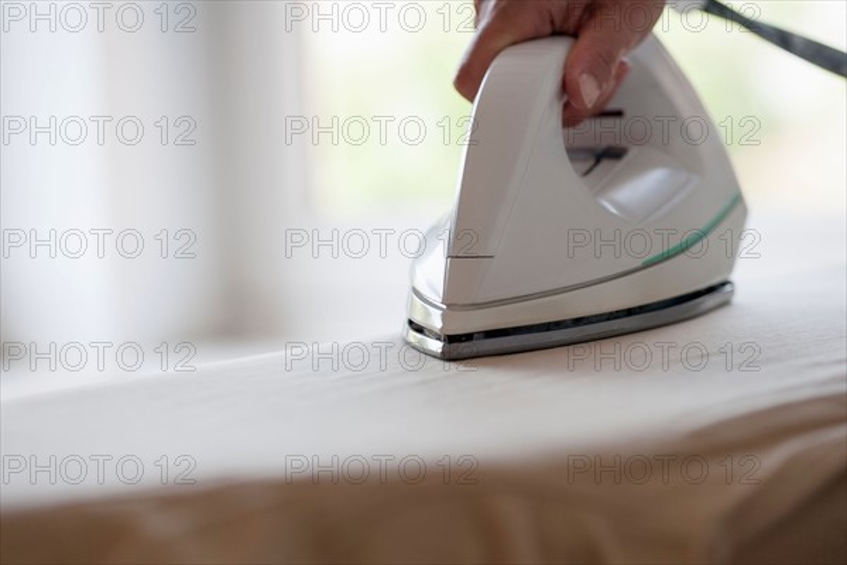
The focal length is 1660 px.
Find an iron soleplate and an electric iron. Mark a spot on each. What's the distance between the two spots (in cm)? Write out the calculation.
Iron soleplate: pixel (568, 326), depth ≈ 83.6 cm
Electric iron: pixel (579, 215), depth ≈ 84.9 cm
Offset in the image plane ≈ 5.7 cm
Depth offset = 84.9 − 83.6 = 1.3 cm
Distance = √(offset in the image plane² + depth offset²) = √(5.7² + 1.3²) = 5.8 cm
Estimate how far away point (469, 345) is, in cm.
80.9
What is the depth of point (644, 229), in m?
0.88
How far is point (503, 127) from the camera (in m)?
0.82
